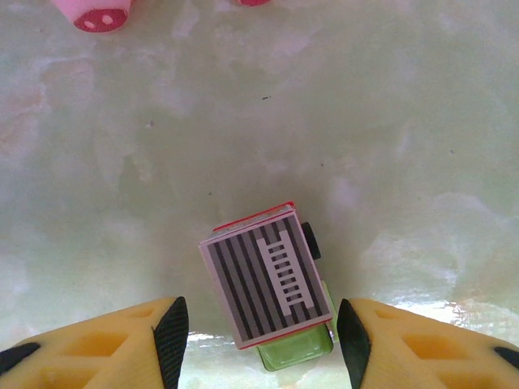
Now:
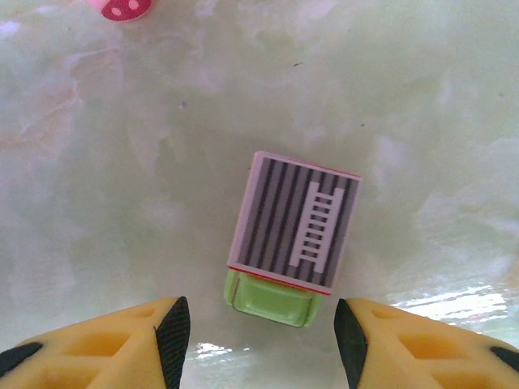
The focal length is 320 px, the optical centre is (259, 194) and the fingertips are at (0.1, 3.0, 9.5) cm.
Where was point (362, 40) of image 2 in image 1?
[330, 82]
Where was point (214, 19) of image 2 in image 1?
[189, 42]
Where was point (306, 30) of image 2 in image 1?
[278, 65]
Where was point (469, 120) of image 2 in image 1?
[421, 172]
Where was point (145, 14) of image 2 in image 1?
[119, 29]
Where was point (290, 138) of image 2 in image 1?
[253, 170]
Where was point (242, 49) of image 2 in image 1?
[215, 76]
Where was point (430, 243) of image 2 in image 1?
[375, 282]
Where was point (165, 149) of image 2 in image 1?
[130, 166]
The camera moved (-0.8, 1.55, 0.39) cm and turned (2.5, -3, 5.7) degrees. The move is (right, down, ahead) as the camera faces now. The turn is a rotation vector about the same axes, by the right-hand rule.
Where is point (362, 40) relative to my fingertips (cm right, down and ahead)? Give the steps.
Match in image 1: (330, 82)
Lens distortion: small
Without the rotation = (330, 82) rotated by (-2.5, 3, -5.7) degrees = (336, 89)
Disparity in y = 89 - 40 = 49 px
Pixels from centre = 89 - 194 = -105 px
Depth = (focal length × move down - pixels from centre × move ahead) / disparity = (320 × 1.55 - (-105) × 0.39) / 49 = (496 - (-40.95)) / 49 = 536.95 / 49 = 11.0 cm
Right of the camera = (x - centre x) × depth / focal length = (362 - 259) × 11.0 / 320 = 3.5 cm
Down from the camera = (y - centre y) × depth / focal length = (40 - 194) × 11.0 / 320 = -5.3 cm
From the fingertips = (right, down, depth) - fingertips = (3.5, -5.3, 11.0) - (0.1, 3.0, 9.5) = (3.4, -8.3, 1.5) cm
Between the fingers? no
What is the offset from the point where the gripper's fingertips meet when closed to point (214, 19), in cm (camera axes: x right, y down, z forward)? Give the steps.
Match in image 1: (189, 42)
Lens distortion: small
Without the rotation = (189, 42) rotated by (-2.5, 3, -5.7) degrees = (194, 67)
Disparity in y = 67 - 19 = 48 px
Pixels from centre = 67 - 194 = -127 px
Depth = (focal length × move down - pixels from centre × move ahead) / disparity = (320 × 1.55 - (-127) × 0.39) / 48 = (496 - (-49.53)) / 48 = 545.53 / 48 = 11.4 cm
Right of the camera = (x - centre x) × depth / focal length = (214 - 259) × 11.4 / 320 = -1.6 cm
Down from the camera = (y - centre y) × depth / focal length = (19 - 194) × 11.4 / 320 = -6.2 cm
From the fingertips = (right, down, depth) - fingertips = (-1.6, -6.2, 11.4) - (0.1, 3.0, 9.5) = (-1.7, -9.2, 1.9) cm
Between the fingers? no
